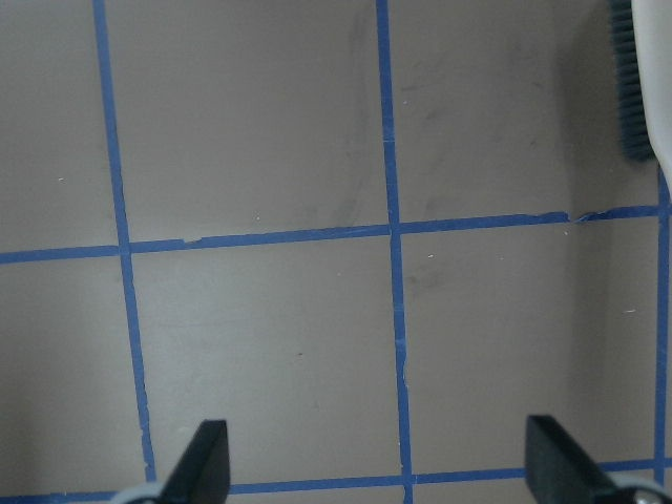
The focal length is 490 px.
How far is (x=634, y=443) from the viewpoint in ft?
1.488

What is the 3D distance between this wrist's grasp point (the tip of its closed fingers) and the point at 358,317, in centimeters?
28.4

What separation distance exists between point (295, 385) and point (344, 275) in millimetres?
114

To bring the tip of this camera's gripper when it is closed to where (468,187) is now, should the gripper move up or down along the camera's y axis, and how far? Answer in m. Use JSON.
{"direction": "up", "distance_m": 0.114}

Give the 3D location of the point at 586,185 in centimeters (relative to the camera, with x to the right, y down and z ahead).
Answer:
(21.4, -5.6, 42.4)

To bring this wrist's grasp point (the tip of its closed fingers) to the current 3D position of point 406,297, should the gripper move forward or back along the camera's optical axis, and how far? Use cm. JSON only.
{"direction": "forward", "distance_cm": 28.1}

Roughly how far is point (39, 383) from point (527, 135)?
1.648ft

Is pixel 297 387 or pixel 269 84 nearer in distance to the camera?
pixel 269 84

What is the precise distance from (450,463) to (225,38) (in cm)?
43.6

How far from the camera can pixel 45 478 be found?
1.541ft

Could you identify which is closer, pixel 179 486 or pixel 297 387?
pixel 179 486

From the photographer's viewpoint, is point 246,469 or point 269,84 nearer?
point 269,84

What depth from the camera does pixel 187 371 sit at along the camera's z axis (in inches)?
17.84

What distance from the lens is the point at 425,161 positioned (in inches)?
16.72

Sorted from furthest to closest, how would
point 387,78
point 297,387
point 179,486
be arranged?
point 297,387 > point 387,78 > point 179,486

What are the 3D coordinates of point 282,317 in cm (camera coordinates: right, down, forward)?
(-5.4, 6.3, 44.5)

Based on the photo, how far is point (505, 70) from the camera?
413 millimetres

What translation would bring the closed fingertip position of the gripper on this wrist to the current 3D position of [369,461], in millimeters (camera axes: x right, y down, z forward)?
(15, 142, 301)

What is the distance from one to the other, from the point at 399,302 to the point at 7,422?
1.287ft

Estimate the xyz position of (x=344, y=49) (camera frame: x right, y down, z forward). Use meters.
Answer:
(0.002, -0.170, 0.414)

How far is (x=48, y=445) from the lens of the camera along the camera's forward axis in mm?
465

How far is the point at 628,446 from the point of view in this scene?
17.88 inches

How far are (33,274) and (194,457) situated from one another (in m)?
0.407

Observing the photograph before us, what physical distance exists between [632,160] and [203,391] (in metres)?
0.438

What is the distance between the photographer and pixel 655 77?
1.181 ft

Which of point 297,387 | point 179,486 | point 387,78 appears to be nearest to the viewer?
point 179,486

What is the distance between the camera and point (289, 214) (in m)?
0.433
